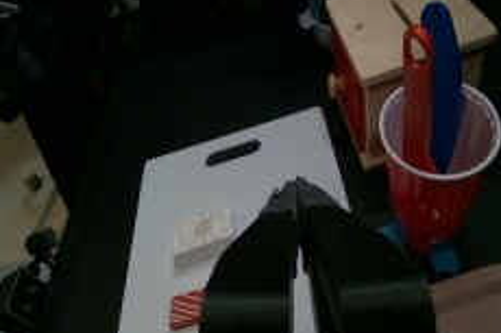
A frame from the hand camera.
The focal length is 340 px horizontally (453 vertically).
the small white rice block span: 0.08m
